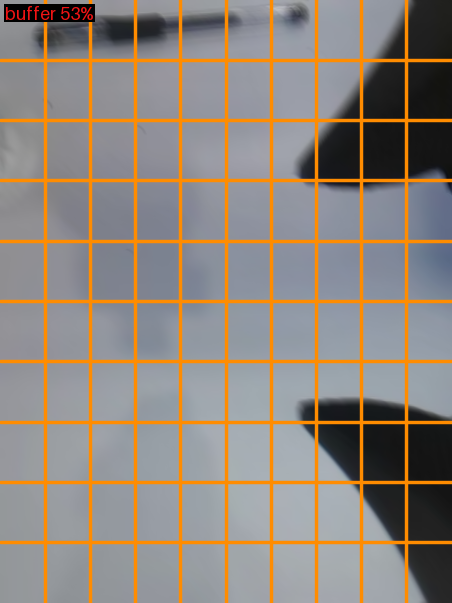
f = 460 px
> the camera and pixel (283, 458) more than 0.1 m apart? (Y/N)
Y
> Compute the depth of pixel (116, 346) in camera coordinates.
Roughly 0.237 m.
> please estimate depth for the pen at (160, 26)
I'd say 0.258 m.
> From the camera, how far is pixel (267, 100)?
That's 0.263 m.
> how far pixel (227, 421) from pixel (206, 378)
The distance is about 0.024 m.
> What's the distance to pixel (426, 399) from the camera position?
Looks like 0.247 m.
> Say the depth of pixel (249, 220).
0.252 m from the camera.
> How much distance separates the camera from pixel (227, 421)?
Depth: 0.237 m.
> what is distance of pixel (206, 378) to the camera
Pixel (206, 378) sits about 0.239 m away.
